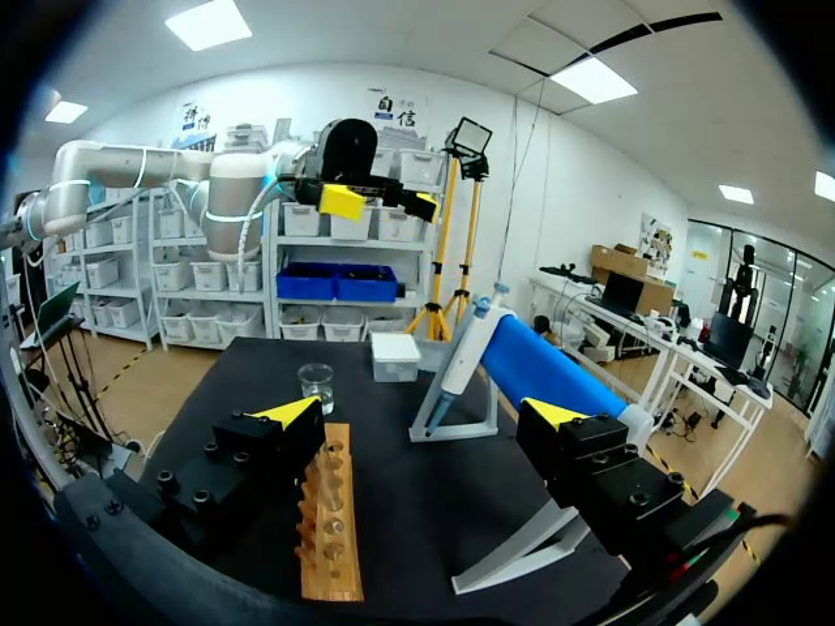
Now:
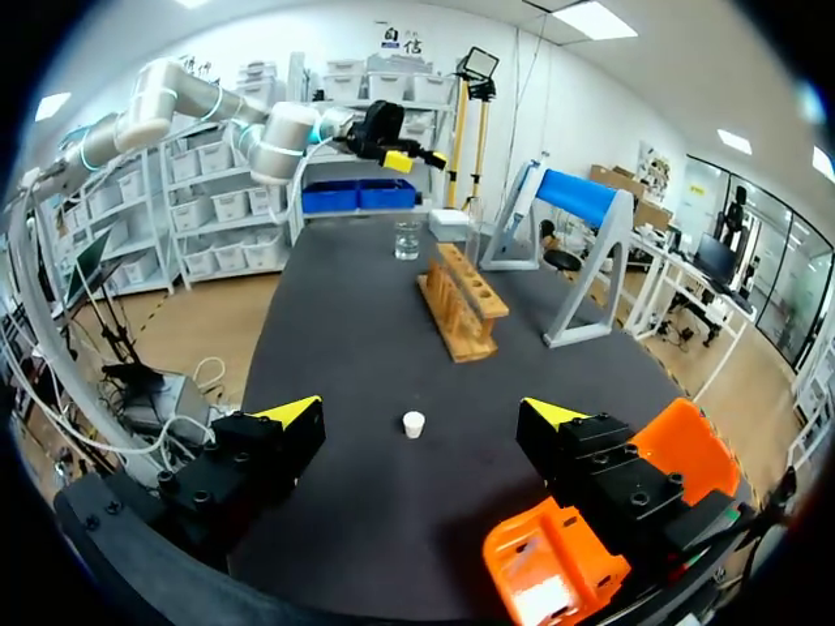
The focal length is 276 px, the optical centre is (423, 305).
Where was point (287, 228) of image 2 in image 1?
[262, 310]
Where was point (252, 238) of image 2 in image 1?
[229, 313]
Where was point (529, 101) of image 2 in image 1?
[526, 179]
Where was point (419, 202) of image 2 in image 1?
[401, 295]
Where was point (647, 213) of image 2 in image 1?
[651, 292]
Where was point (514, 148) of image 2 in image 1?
[510, 233]
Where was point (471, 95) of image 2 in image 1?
[464, 174]
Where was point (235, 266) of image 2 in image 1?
[209, 339]
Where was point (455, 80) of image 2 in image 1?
[445, 157]
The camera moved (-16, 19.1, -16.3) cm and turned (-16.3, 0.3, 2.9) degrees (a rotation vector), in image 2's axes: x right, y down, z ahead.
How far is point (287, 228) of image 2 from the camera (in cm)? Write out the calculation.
Same point in image 1: (262, 310)
Lens distortion: too large to triangulate
Depth ~ 207.2 cm
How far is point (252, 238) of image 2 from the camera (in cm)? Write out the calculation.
Same point in image 1: (229, 313)
Lens distortion: too large to triangulate
Depth ~ 193.4 cm
